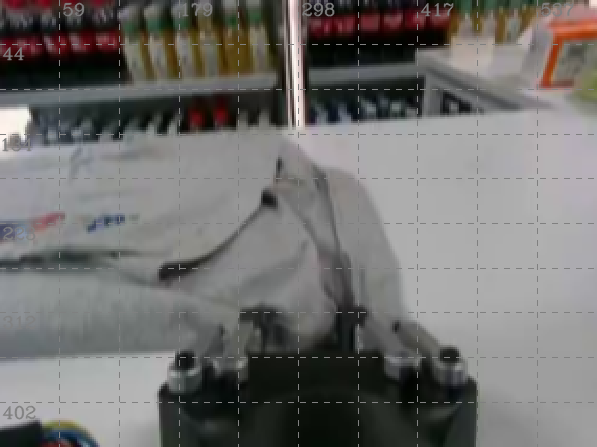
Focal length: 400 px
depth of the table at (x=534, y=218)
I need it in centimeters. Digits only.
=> 32.5
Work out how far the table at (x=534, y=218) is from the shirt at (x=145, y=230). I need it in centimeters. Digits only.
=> 31.2
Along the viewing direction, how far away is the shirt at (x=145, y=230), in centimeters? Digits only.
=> 31.7
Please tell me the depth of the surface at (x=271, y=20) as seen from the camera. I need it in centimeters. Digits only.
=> 116.7
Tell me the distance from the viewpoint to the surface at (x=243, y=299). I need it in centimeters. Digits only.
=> 24.4
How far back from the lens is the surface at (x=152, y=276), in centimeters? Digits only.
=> 26.1
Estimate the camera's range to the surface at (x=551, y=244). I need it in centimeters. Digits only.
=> 29.2
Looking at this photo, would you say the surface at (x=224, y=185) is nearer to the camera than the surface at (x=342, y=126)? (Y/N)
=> Y
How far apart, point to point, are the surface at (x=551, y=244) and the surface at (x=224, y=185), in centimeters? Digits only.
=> 27.9
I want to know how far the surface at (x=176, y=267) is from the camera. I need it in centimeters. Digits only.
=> 27.3
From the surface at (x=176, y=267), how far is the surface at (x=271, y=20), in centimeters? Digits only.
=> 108.6
